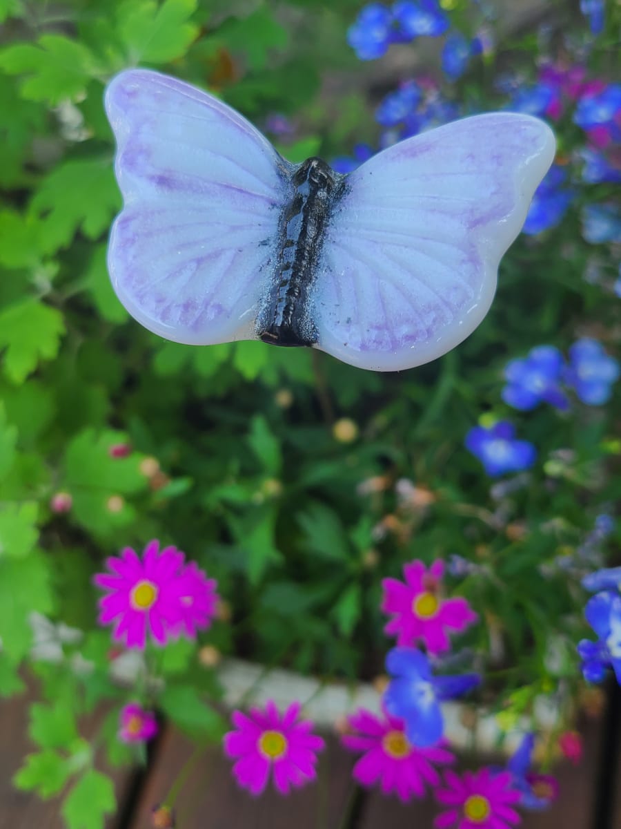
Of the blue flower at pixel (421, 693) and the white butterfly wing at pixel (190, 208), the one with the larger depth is the blue flower.
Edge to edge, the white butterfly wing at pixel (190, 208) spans 32 mm.
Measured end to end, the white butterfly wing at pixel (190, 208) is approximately 49 mm.
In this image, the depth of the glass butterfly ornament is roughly 165 mm.
